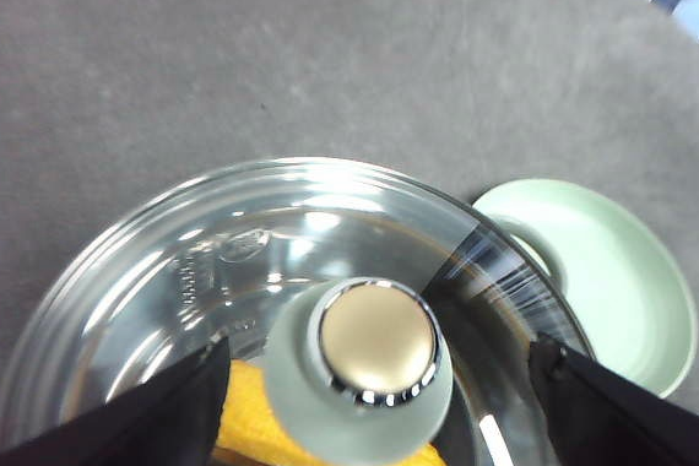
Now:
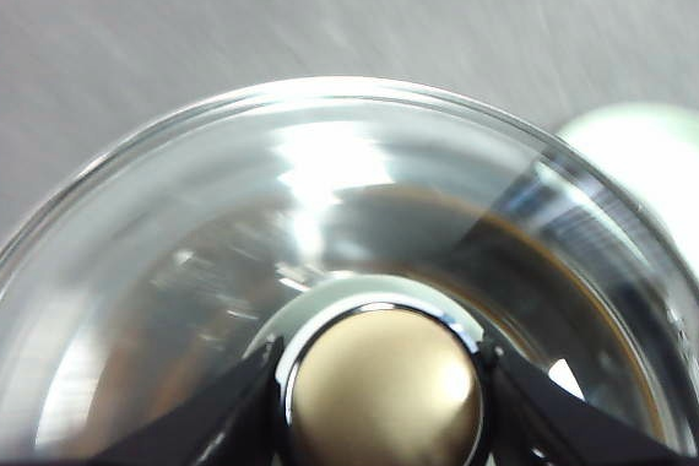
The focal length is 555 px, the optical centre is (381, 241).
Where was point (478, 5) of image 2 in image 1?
[421, 86]
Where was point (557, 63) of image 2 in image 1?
[482, 139]
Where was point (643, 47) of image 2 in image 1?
[549, 134]
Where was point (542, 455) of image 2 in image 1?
on the gripper
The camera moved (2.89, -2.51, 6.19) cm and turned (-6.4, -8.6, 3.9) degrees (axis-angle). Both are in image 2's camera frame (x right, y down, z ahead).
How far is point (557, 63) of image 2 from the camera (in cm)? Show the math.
Same point in image 1: (482, 139)
Lens distortion: small
Without the rotation = (482, 139) rotated by (6.4, 8.6, -3.9) degrees = (565, 58)
Shift in x = 565 − 557 = 8 px, too small to triangulate
Depth by eye ≈ 45.6 cm
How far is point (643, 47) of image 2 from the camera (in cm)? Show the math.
Same point in image 1: (549, 134)
Lens distortion: small
Without the rotation = (549, 134) rotated by (6.4, 8.6, -3.9) degrees = (641, 44)
Shift in y = 44 − 47 = -3 px, too small to triangulate
Depth by eye ≈ 46.9 cm
